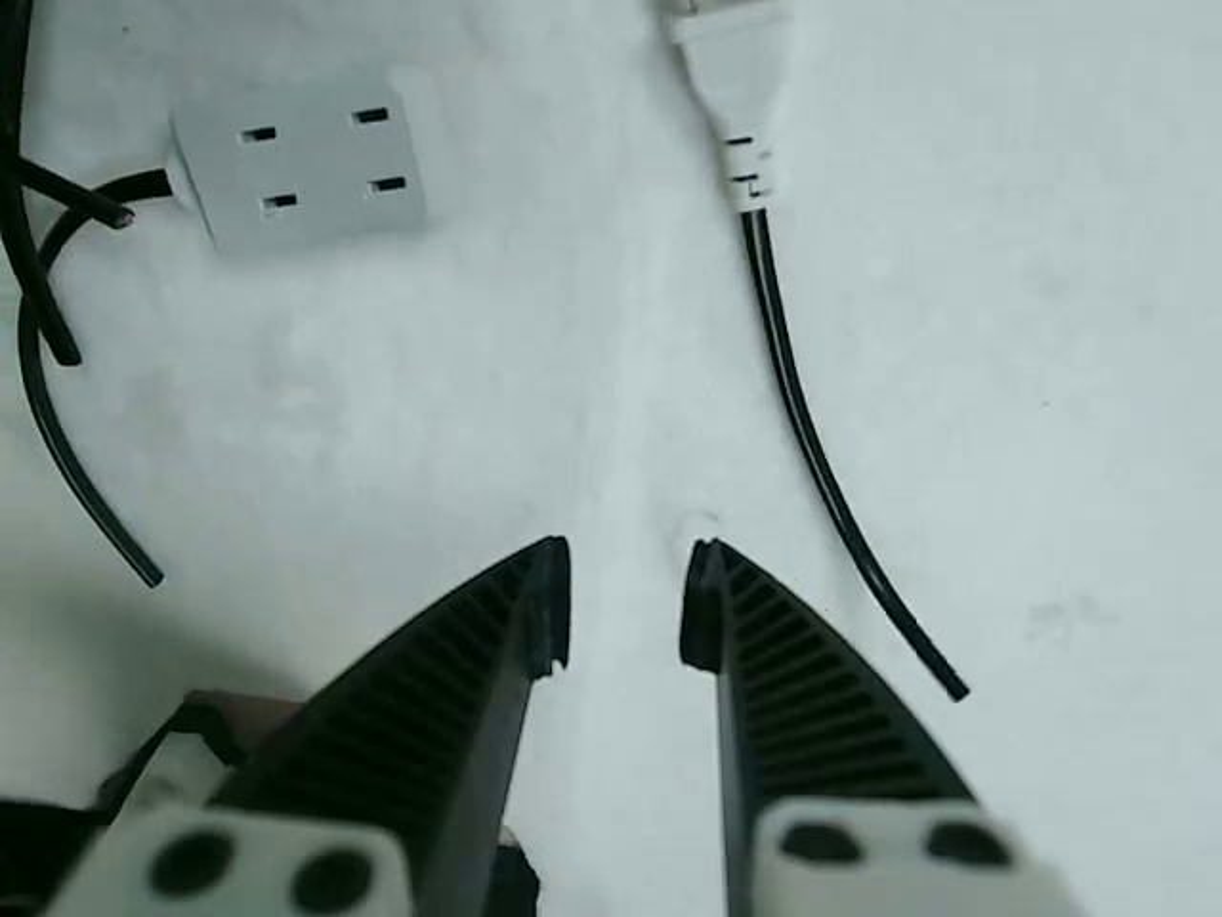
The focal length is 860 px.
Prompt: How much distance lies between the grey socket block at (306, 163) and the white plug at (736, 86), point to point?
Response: 8.2 cm

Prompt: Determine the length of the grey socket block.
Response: 4.3 cm

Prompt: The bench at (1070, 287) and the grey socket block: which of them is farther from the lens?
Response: the bench

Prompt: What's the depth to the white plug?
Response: 16.8 cm

